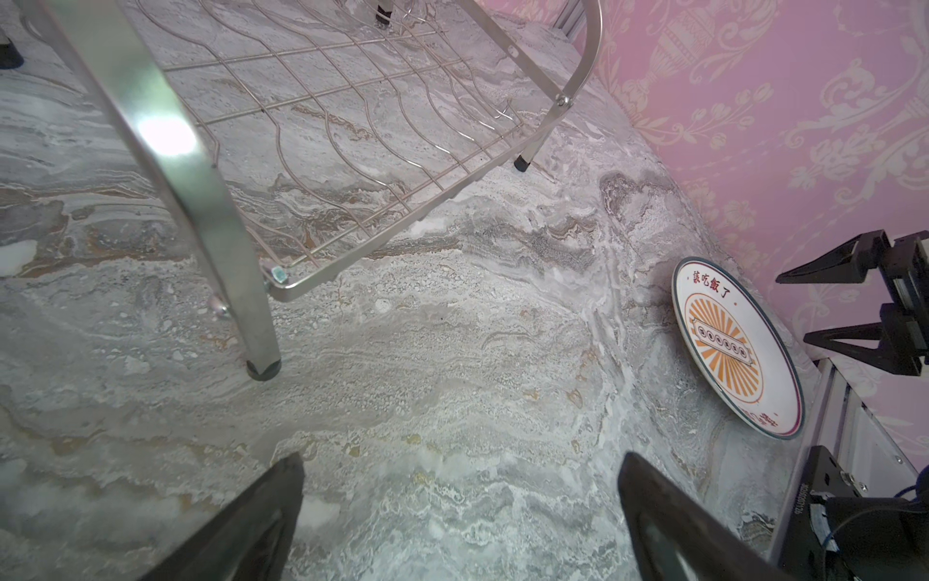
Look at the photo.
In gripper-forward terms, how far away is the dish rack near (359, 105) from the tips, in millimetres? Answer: 279 mm
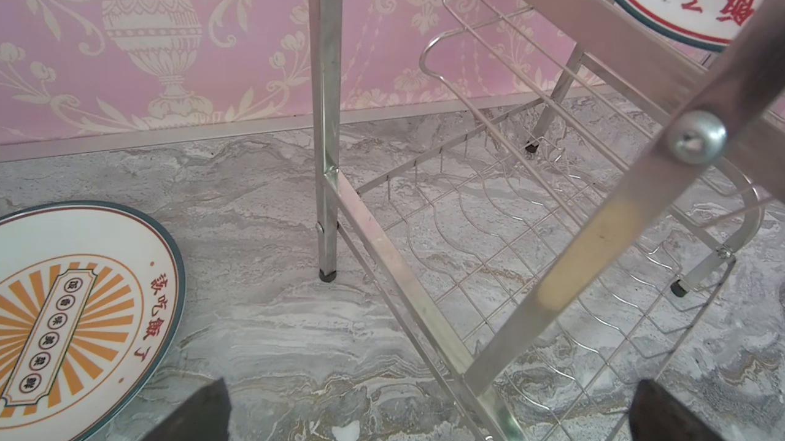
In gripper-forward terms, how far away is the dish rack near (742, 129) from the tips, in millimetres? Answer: 11 mm
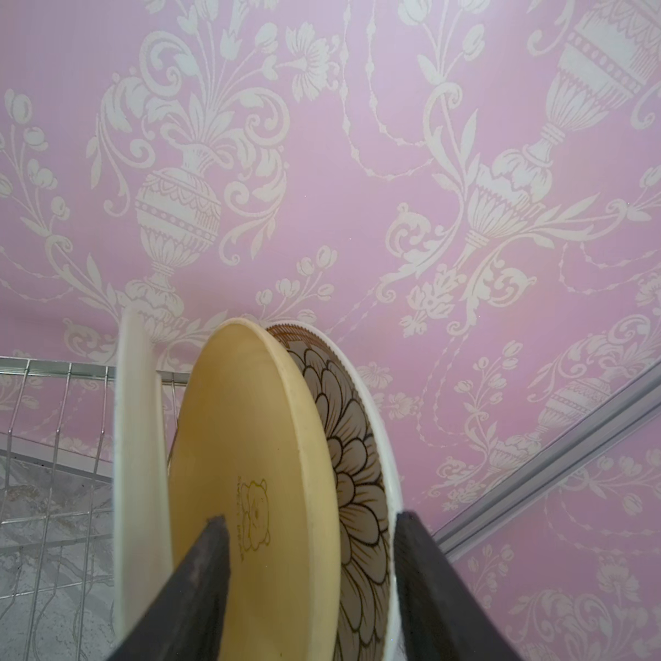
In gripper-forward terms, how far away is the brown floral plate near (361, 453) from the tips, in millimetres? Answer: 55 mm
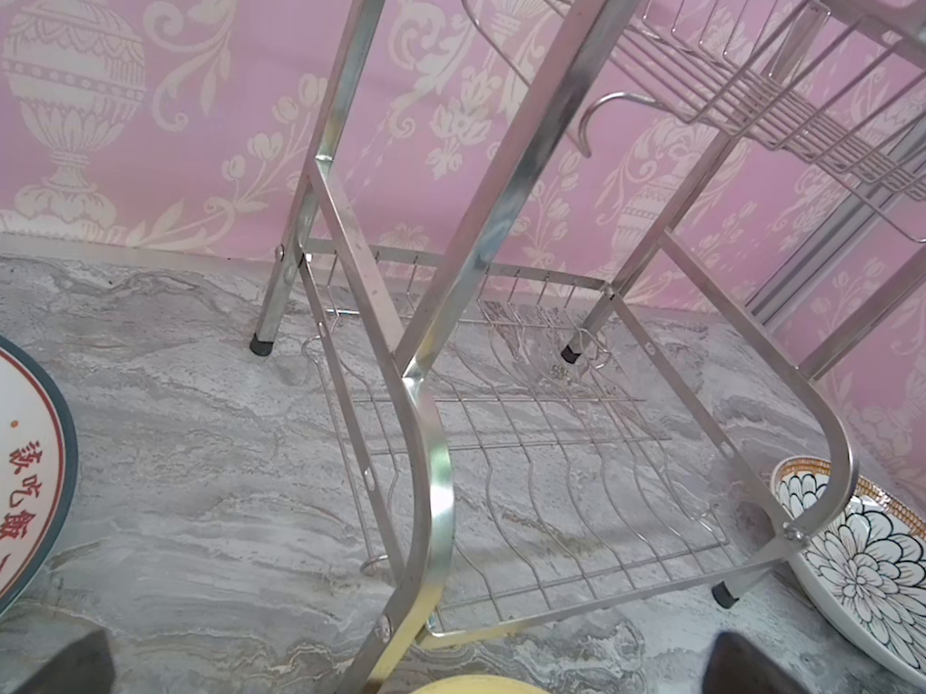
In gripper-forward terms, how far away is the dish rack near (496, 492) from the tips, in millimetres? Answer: 276 mm
